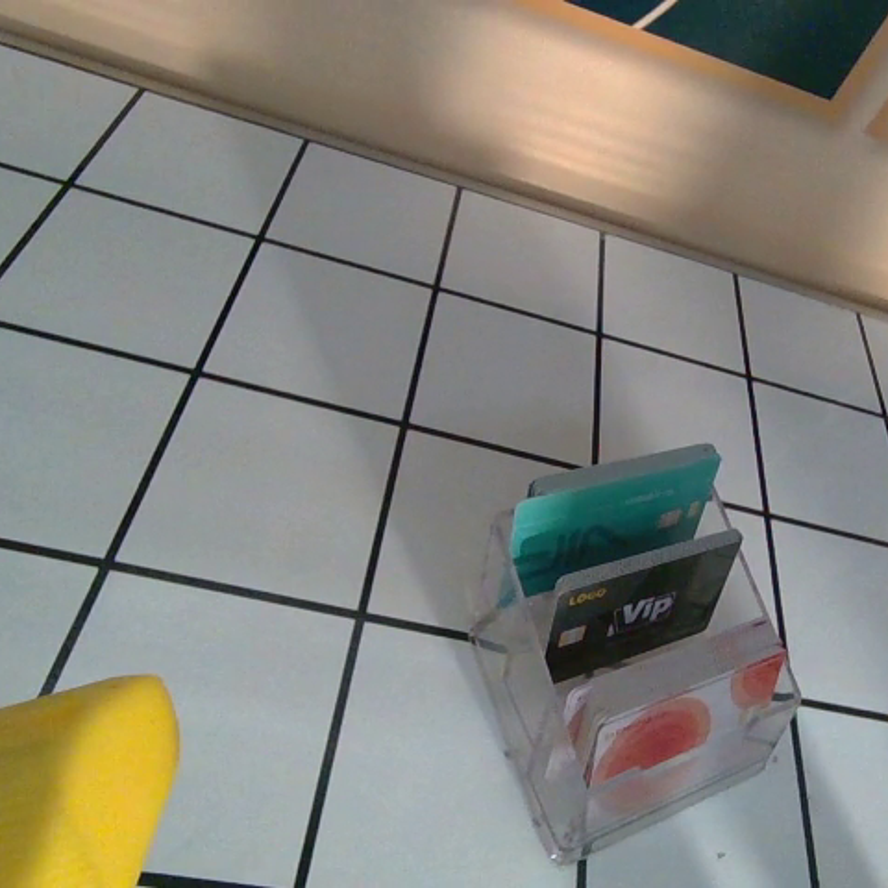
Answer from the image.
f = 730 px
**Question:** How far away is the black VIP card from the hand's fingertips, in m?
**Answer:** 0.192 m.

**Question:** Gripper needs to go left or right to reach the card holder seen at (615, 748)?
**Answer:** Right.

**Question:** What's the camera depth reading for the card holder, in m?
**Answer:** 0.251 m.

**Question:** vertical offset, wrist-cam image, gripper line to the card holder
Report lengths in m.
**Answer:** Down 0.132 m.

